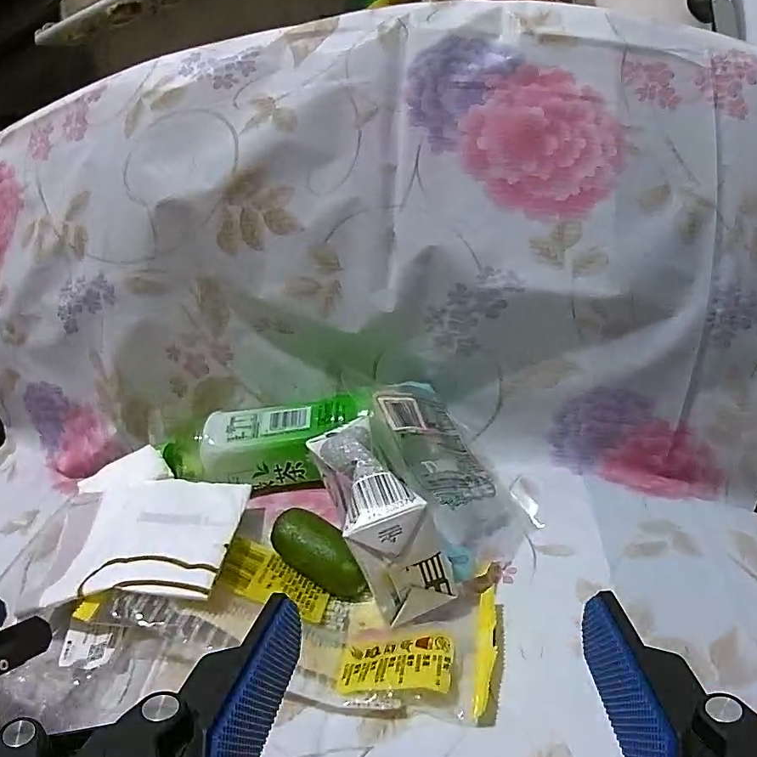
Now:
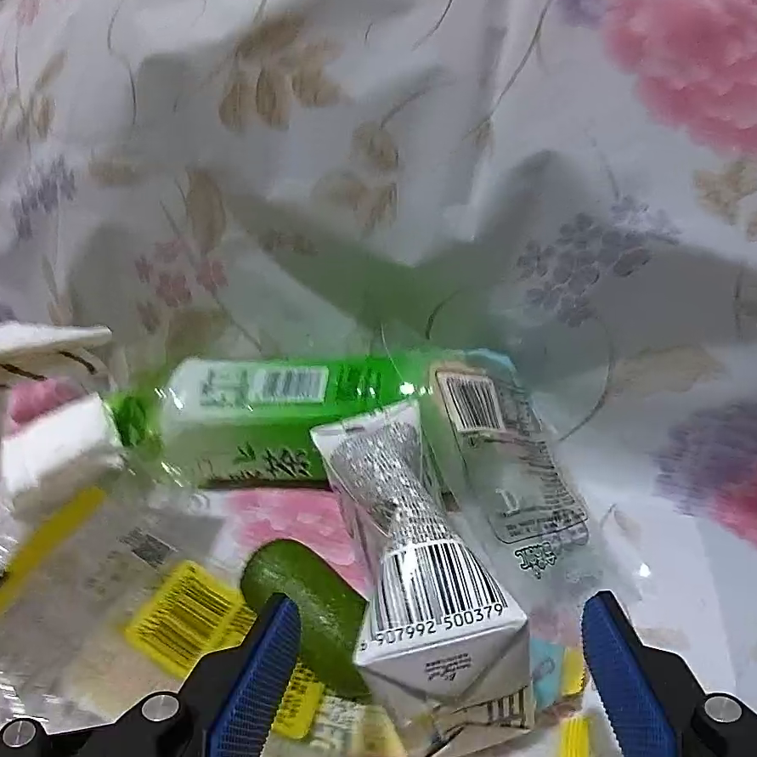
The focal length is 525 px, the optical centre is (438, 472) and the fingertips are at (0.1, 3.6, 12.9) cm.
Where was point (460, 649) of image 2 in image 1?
[394, 522]
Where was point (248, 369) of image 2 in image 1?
[257, 413]
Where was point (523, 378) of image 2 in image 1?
[441, 397]
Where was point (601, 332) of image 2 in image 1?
[488, 357]
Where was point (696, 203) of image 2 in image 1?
[534, 260]
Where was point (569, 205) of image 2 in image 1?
[450, 278]
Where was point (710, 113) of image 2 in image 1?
[537, 194]
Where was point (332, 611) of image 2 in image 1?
[329, 542]
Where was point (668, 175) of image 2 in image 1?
[512, 245]
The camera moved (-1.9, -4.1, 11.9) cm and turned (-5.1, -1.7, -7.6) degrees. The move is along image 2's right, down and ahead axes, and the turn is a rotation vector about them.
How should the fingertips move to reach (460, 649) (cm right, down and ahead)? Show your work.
Match in image 1: (394, 522)
Lens distortion: small
Corrected for the turn = (394, 522) rotated by (5.1, 1.7, 7.6) degrees = (407, 470)
Shift in y = 470 - 649 = -179 px
Pixels from centre = 470 - 472 = -2 px
Depth = (focal length · move down - pixels from centre · move ahead) / shift = (525 · (-4.1) - (-2) · 11.9) / (-179) = (-2152.5 - (-23.8)) / (-179) = -2128.7 / (-179) = 11.9 cm
Right of the camera ≈ 0.5 cm
Down from the camera ≈ 4.2 cm
Offset = (right, down, depth) - fingertips = (0.5, 4.2, 11.9) - (0.1, 3.6, 12.9) = (0.4, 0.6, -1.0) cm
Between the fingers? yes
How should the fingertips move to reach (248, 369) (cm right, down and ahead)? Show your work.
Match in image 1: (257, 413)
Lens distortion: small
Corrected for the turn = (257, 413) rotated by (5.1, 1.7, 7.6) degrees = (284, 343)
Shift in x = 284 - 248 = 36 px
Pixels from centre = 284 - 438 = -154 px
Depth = (focal length · move right - pixels from centre · move ahead) / shift = (525 · (-1.9) - (-154) · 11.9) / 36 = (-997.5 - (-1832.6)) / 36 = 835.1 / 36 = 23.2 cm
Right of the camera ≈ -8.9 cm
Down from the camera ≈ -4.8 cm
Offset = (right, down, depth) - fingertips = (-8.9, -4.8, 23.2) - (0.1, 3.6, 12.9) = (-9.0, -8.4, 10.3) cm
Between the fingers? no
